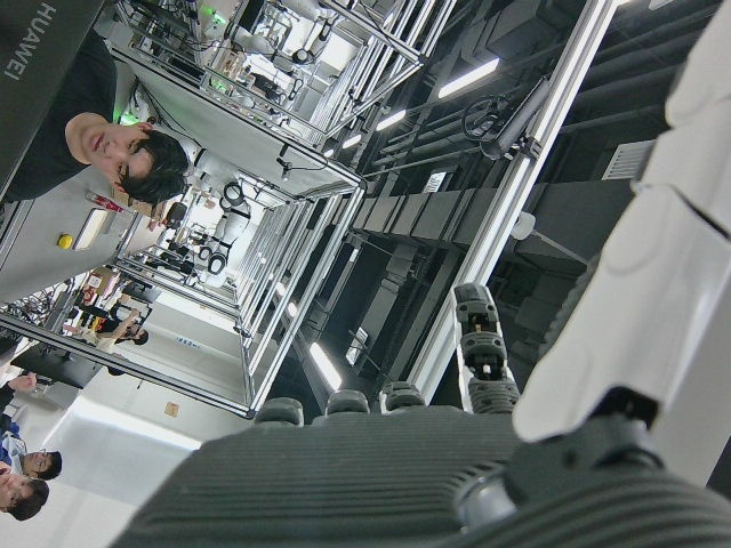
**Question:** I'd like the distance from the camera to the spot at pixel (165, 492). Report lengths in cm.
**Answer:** about 8.4 cm

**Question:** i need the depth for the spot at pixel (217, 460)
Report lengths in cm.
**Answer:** about 9.0 cm

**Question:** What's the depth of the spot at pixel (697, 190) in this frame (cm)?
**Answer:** about 7.5 cm

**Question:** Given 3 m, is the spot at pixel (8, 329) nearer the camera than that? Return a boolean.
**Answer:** true

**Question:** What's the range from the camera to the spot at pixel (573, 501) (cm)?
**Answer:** about 6.9 cm

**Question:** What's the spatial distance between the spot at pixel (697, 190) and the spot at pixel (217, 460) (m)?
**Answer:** about 0.086 m

